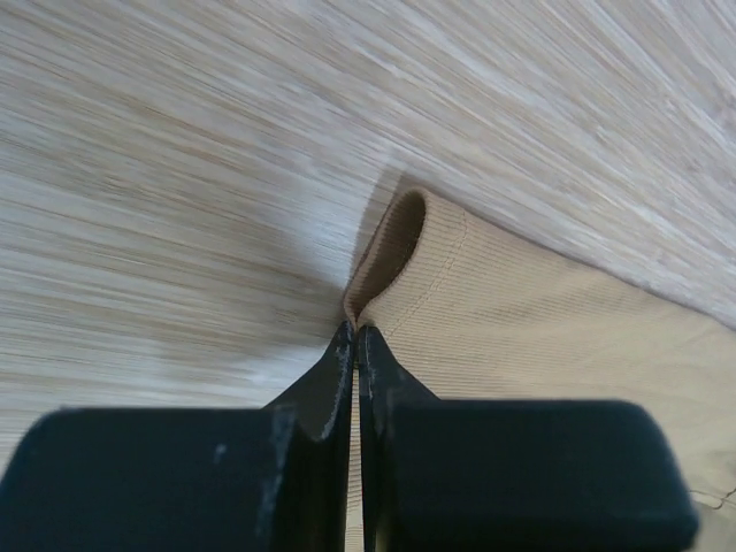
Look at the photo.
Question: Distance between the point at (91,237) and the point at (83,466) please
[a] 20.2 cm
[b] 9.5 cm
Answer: [b]

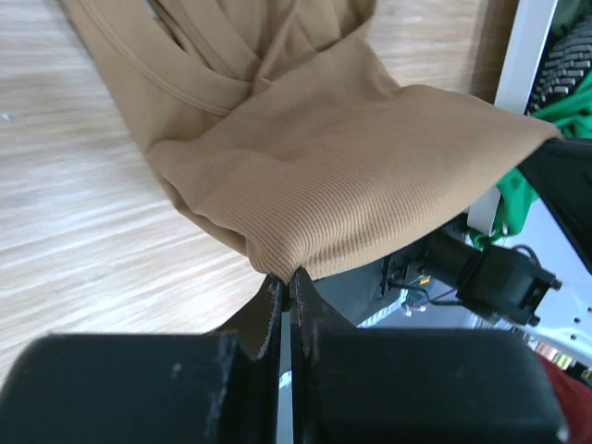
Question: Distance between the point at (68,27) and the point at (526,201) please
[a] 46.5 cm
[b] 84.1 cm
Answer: [a]

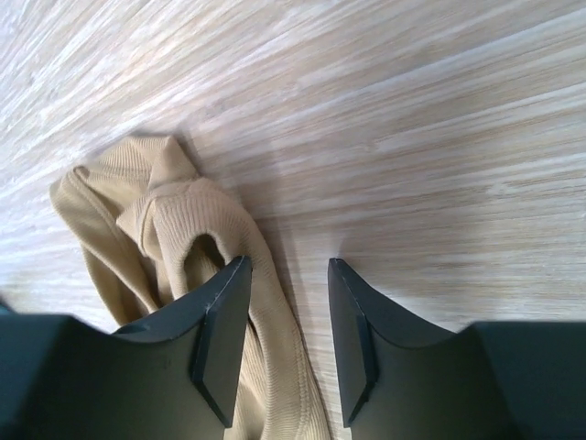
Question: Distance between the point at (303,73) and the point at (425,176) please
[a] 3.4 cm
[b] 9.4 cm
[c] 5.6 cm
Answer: [c]

